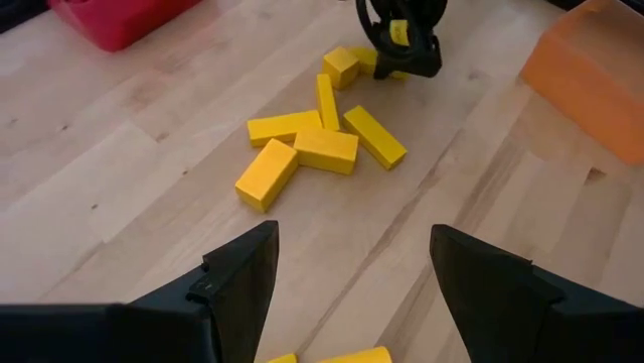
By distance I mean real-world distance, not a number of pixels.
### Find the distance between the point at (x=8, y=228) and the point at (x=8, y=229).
0.1 centimetres

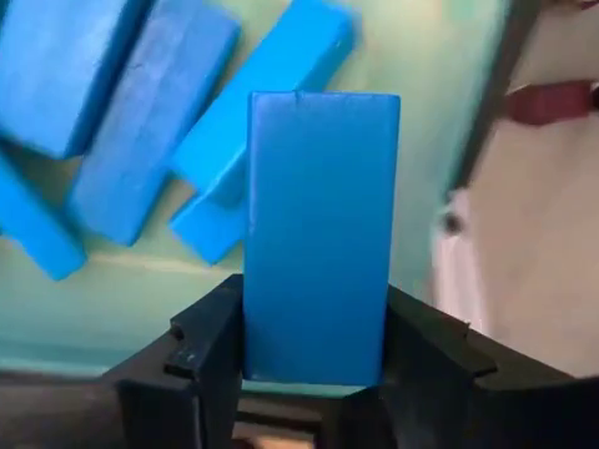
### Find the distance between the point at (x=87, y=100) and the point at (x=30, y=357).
11.9 centimetres

